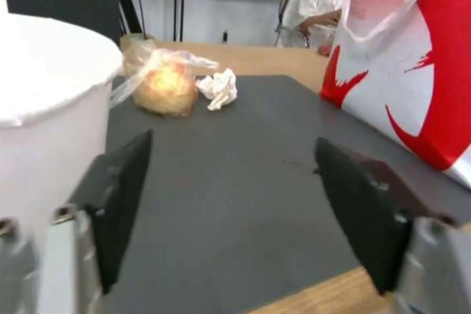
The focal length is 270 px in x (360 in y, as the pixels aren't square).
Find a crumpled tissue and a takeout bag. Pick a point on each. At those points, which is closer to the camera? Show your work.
Crumpled tissue: at (219, 89), depth ≈ 40.7 cm
Takeout bag: at (415, 62), depth ≈ 33.2 cm
Comparison: 33.2 < 40.7
Closer: takeout bag
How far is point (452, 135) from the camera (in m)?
0.319
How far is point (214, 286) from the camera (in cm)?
18.7
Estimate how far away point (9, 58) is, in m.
0.267
